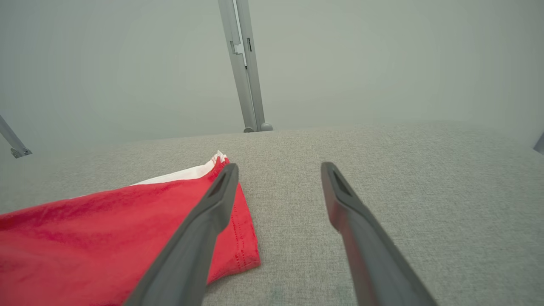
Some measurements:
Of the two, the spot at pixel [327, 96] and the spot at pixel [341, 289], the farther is the spot at pixel [327, 96].
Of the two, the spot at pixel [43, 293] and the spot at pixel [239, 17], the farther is the spot at pixel [239, 17].
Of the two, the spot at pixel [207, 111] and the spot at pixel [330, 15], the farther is the spot at pixel [207, 111].
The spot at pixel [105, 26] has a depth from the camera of 22.2 in.
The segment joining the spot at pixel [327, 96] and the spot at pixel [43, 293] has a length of 26.0 in.
